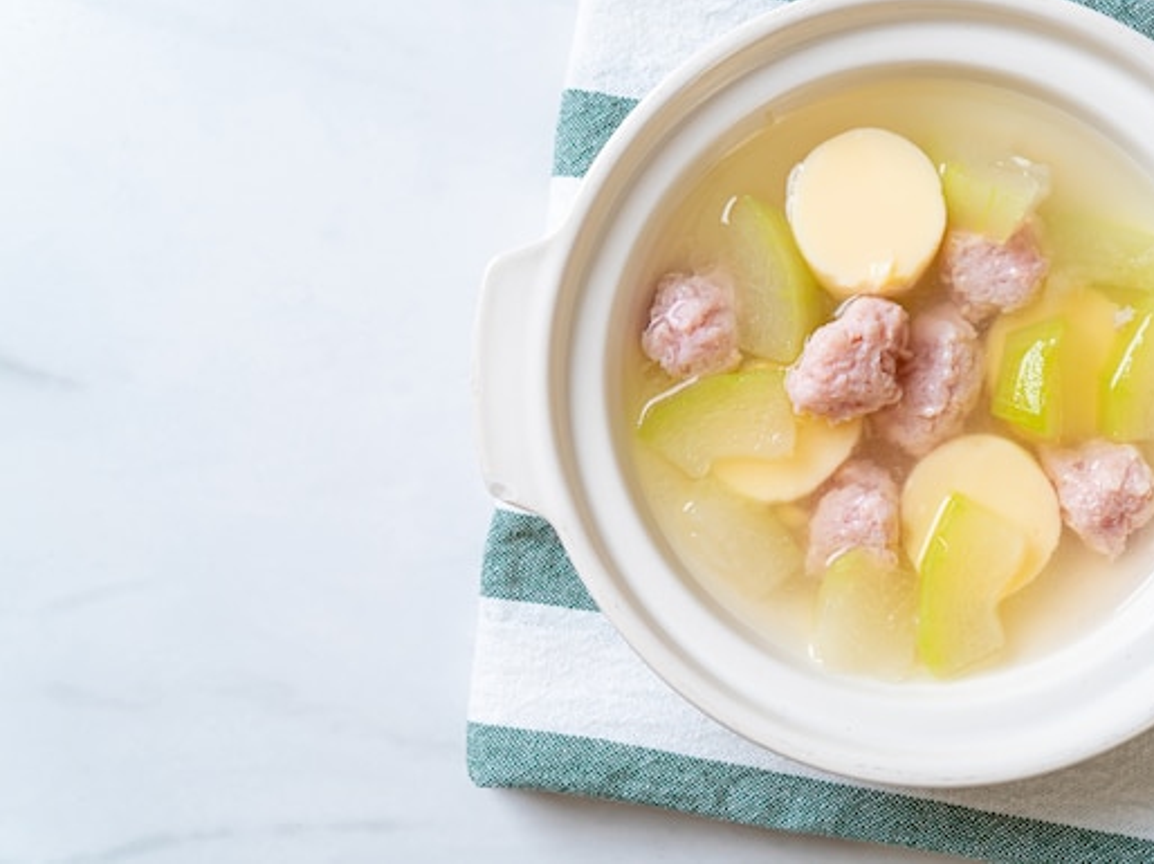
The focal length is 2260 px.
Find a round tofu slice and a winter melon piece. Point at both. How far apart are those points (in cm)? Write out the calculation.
Round tofu slice: at (867, 212), depth ≈ 54.9 cm
Winter melon piece: at (966, 584), depth ≈ 54.0 cm
Offset across the image ≈ 9.3 cm
Depth offset = 54.9 - 54.0 = 0.9 cm
Total distance = sqrt(offset across the image^2 + depth offset^2) = sqrt(9.3^2 + 0.9^2) = 9.3 cm
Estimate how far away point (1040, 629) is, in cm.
54.7
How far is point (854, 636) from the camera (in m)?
0.543
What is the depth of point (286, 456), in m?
0.605
